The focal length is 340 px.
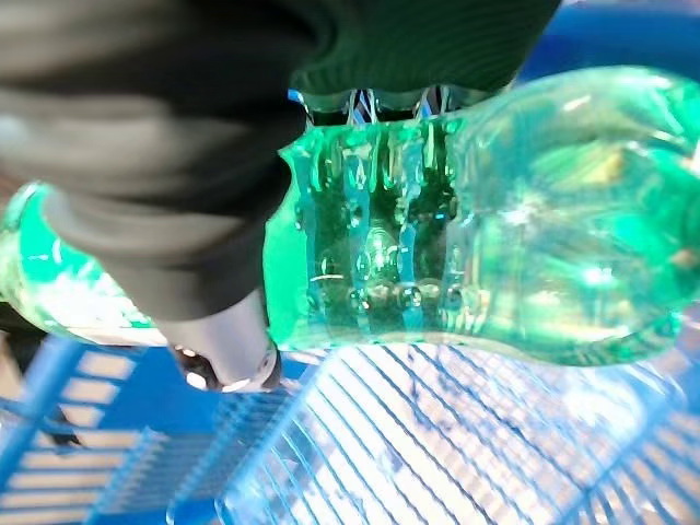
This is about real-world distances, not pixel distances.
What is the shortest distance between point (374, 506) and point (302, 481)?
0.234ft

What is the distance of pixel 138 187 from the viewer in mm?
50

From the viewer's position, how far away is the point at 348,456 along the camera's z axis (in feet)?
1.01

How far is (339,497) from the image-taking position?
0.998 feet

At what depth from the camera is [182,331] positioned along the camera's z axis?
0.08 m

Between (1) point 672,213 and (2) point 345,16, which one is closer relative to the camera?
(2) point 345,16

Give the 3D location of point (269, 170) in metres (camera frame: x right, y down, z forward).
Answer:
(-0.011, -0.019, 0.061)

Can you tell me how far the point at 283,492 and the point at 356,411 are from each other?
0.11 meters

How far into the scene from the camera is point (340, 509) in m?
0.30

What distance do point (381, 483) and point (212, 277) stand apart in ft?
0.94

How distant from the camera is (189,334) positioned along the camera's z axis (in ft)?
0.26

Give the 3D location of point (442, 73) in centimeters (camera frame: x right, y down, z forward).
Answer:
(2.3, -4.4, 7.5)

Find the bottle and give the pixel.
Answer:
(481, 240)

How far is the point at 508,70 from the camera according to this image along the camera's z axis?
7.7 cm

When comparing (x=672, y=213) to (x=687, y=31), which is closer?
(x=672, y=213)

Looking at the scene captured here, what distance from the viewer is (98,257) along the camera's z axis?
6.1cm

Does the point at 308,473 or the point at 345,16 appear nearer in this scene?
the point at 345,16

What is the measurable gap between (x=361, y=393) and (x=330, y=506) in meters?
0.10
